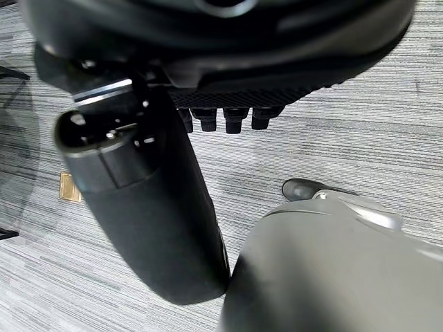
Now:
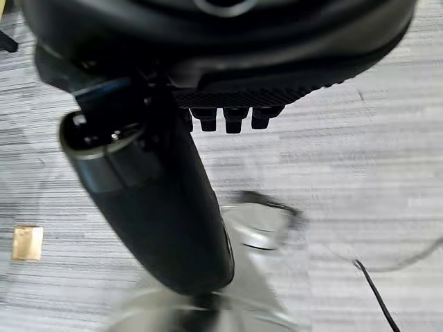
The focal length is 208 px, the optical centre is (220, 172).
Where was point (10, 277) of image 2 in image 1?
[58, 211]
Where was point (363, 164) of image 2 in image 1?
[399, 171]
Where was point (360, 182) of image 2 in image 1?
[389, 190]
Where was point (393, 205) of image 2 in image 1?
[420, 221]
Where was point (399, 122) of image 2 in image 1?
out of view
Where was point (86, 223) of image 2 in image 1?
hidden
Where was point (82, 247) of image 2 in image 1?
hidden
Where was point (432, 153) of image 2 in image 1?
out of view
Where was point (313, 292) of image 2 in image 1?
hidden
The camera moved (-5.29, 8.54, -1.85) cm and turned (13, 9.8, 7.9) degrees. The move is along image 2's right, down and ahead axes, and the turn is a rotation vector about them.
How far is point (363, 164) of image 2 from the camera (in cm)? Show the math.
Match in image 1: (399, 171)
Lens distortion: small
Corrected for the turn = (399, 171) rotated by (-13, -9.8, -7.9) degrees = (348, 196)
Shift in y = 196 − 164 = 32 px
Pixels from centre = 196 − 172 = 24 px
Depth = (focal length × move down − pixels from centre × move ahead) ÷ shift = (208 × 8.54 − 24 × (-1.85)) ÷ 32 = (1776.32 − (-44.4)) ÷ 32 = 1820.72 ÷ 32 = 56.9 cm
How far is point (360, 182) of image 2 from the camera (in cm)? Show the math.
Match in image 1: (389, 190)
Lens distortion: small
Corrected for the turn = (389, 190) rotated by (-13, -9.8, -7.9) degrees = (345, 215)
Shift in y = 215 − 182 = 33 px
Pixels from centre = 215 − 172 = 43 px
Depth = (focal length × move down − pixels from centre × move ahead) ÷ shift = (208 × 8.54 − 43 × (-1.85)) ÷ 33 = (1776.32 − (-79.55)) ÷ 33 = 1855.87 ÷ 33 = 56.2 cm
